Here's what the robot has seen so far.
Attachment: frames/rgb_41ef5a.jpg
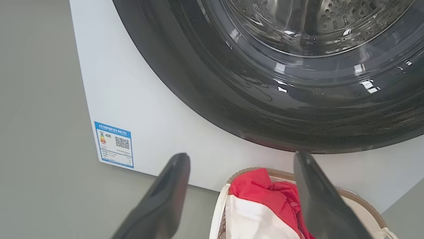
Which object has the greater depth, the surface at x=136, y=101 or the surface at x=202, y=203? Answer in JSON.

{"answer": "surface at x=202, y=203"}

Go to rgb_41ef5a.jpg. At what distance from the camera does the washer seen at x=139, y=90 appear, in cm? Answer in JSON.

{"answer_cm": 43.2}

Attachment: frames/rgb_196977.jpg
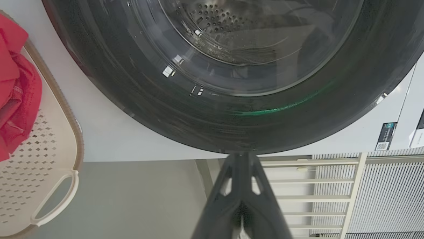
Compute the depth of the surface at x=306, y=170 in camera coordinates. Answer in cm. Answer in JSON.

{"answer_cm": 171.8}

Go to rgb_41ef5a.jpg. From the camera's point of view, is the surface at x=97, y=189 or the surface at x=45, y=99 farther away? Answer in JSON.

{"answer": "surface at x=45, y=99"}

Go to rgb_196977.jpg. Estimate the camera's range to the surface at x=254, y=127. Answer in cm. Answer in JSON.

{"answer_cm": 43.3}

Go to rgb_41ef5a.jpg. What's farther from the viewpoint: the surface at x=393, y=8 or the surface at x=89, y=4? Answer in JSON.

{"answer": "surface at x=89, y=4"}

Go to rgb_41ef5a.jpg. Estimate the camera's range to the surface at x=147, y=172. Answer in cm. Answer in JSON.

{"answer_cm": 54.8}

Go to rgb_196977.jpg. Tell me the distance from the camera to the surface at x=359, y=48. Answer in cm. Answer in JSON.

{"answer_cm": 33.7}

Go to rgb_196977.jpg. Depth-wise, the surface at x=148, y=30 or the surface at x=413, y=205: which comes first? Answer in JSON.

{"answer": "surface at x=148, y=30"}

